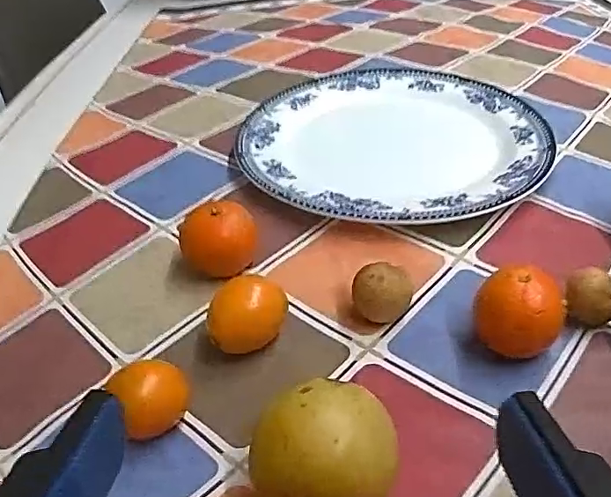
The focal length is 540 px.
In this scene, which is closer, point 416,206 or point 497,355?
point 497,355

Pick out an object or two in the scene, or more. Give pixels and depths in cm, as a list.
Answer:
- yellow pear (321,454): 14.9 cm
- blue-rimmed white plate (528,170): 31.1 cm

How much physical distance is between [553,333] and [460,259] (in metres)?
0.077

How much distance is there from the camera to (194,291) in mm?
271

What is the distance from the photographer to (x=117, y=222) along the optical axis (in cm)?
32.5

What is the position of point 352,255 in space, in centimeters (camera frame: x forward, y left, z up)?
(28.2, -2.5, -0.3)

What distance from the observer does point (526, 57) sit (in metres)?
0.503

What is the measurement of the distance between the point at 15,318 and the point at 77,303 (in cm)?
3.8

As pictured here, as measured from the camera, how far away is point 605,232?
10.92 inches

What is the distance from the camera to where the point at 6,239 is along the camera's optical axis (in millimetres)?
323

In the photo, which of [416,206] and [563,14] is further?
[563,14]

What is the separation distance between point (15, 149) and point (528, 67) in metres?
0.491

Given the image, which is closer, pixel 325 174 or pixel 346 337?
pixel 346 337

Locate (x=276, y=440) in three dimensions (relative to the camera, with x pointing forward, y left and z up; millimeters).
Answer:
(154, 9, -57)

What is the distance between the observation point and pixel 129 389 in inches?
7.51

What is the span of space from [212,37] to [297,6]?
15.6 centimetres

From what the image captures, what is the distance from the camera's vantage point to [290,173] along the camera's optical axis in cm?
33.3

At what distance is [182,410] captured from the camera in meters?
0.201
